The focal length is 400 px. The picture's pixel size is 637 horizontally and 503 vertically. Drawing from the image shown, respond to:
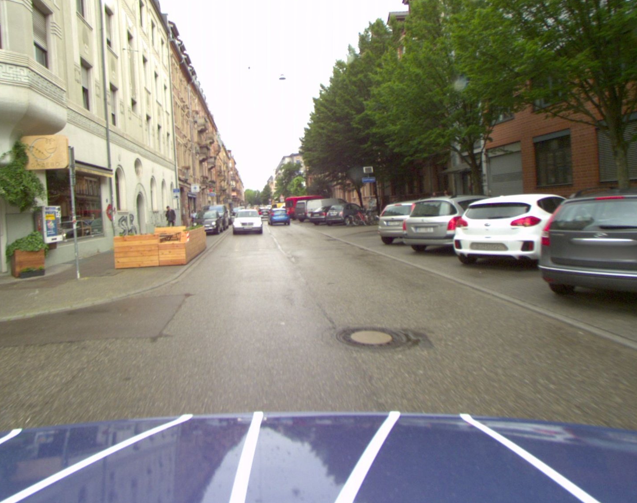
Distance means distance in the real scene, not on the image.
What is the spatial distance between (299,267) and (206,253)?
17.1ft

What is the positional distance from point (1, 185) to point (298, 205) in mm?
30147

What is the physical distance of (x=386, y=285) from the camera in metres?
8.50

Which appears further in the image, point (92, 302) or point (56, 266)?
point (56, 266)

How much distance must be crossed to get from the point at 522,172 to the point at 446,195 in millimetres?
4270

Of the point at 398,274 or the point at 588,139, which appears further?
the point at 588,139

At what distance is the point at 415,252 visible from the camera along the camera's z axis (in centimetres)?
1219

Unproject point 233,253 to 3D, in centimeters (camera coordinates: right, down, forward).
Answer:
(-320, 8, 1437)

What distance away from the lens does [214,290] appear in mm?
8057

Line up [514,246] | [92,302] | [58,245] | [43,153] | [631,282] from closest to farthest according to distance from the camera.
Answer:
[631,282] < [92,302] < [514,246] < [43,153] < [58,245]

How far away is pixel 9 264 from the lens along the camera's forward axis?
30.1ft

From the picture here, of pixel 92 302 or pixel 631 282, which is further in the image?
pixel 92 302

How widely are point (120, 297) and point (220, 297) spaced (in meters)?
2.06

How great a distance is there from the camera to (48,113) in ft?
30.9

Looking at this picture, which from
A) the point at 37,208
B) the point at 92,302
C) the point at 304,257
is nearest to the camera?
the point at 92,302

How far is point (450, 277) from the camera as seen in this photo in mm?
9064

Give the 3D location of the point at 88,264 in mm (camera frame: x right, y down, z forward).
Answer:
(-7417, 450, 12008)

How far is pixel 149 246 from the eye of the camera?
1046 cm

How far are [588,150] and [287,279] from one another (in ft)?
50.8

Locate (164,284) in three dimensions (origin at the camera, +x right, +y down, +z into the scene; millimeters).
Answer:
(-3512, 744, 8701)

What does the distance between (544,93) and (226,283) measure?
9.85 metres

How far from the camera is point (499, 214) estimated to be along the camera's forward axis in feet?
28.3

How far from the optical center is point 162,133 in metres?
26.2
